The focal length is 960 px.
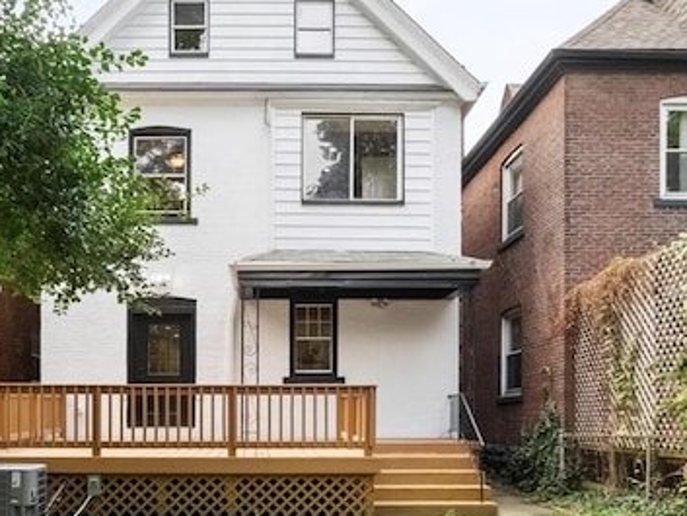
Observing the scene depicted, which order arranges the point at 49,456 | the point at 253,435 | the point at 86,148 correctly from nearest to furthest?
the point at 86,148
the point at 49,456
the point at 253,435

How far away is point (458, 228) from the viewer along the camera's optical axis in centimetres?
1475

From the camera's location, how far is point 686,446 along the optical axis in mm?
10485

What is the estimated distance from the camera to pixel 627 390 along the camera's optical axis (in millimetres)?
12233

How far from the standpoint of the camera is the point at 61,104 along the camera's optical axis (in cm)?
560

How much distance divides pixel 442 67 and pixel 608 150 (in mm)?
2699

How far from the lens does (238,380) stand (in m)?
14.2

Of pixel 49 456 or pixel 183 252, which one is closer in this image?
pixel 49 456

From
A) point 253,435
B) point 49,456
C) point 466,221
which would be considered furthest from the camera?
point 466,221

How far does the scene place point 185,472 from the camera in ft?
34.5

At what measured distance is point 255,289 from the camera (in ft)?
44.6

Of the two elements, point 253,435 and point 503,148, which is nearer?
point 253,435

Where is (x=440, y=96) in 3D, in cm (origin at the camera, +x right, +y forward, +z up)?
(146, 1445, 243)

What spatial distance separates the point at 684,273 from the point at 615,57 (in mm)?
4383

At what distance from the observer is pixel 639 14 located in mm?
15389

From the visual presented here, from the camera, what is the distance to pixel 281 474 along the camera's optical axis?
10.6m

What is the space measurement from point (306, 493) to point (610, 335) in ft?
15.3

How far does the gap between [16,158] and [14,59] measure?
1.97ft

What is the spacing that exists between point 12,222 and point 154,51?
8.97 meters

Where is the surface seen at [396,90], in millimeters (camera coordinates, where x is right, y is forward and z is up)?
(786, 14413, 2520)

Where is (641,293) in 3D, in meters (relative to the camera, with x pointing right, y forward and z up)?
(3.64, 12.04, -0.42)

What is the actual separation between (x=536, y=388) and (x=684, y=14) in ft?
20.5
